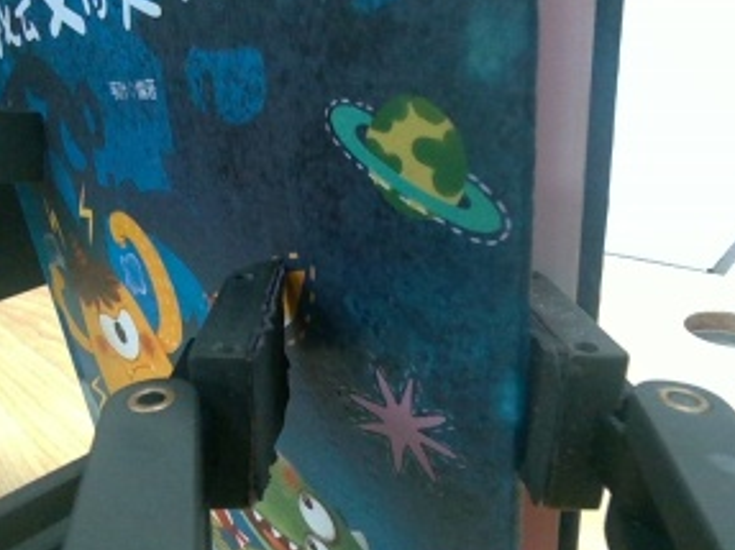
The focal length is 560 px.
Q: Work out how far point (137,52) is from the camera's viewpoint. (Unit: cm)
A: Close to 10.5 cm.
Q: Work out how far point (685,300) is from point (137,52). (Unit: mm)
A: Roughly 428 mm in a straight line.
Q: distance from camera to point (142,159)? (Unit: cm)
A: Point (142,159) sits about 12.3 cm away.
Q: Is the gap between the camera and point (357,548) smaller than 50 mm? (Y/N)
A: N
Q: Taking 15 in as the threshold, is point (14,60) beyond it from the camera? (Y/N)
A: N
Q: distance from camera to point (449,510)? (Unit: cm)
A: Approximately 8.7 cm.
